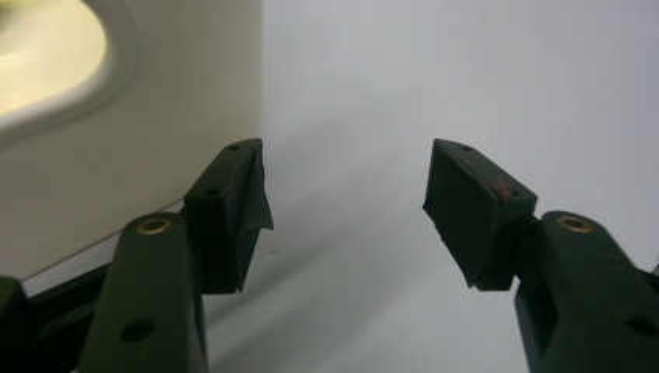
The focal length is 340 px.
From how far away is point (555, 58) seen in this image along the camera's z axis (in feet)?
0.701

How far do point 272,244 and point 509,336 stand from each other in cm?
11.2

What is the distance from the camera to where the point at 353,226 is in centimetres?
15.4

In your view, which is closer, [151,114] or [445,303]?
[151,114]

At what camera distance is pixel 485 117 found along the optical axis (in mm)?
189

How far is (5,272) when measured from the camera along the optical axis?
0.369ft

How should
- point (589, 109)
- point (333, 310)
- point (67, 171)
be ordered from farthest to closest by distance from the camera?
point (589, 109) > point (333, 310) > point (67, 171)

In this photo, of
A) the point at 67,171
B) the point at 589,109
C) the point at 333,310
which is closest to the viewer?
the point at 67,171

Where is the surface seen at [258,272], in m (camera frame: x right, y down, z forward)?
(-0.030, 0.036, 0.141)

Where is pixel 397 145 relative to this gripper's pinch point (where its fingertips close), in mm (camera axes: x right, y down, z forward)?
(30, -17, 65)

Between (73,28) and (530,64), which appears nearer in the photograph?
(73,28)

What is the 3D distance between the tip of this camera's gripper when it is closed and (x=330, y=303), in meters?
0.063

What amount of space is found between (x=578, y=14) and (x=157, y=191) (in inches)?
11.28

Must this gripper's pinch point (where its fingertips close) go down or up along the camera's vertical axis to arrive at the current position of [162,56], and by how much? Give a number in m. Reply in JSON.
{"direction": "up", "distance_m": 0.023}

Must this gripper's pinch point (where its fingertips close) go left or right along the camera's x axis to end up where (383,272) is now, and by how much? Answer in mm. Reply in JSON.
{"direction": "right", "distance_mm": 19}

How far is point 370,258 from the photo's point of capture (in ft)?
0.493

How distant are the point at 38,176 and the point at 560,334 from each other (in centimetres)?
11.4

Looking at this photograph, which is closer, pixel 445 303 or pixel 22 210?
pixel 22 210

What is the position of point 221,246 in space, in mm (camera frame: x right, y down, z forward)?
(-26, 14, 79)

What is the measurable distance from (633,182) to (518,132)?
0.072 meters

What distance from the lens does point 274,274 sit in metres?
0.142

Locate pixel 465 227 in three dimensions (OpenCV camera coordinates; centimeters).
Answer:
(3.7, 1.1, 9.1)

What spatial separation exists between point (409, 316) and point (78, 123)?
133 millimetres

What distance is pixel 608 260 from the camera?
6.4cm

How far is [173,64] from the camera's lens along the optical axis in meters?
0.074

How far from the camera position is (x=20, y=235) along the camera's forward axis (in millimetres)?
97

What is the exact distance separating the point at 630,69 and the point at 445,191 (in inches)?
8.58
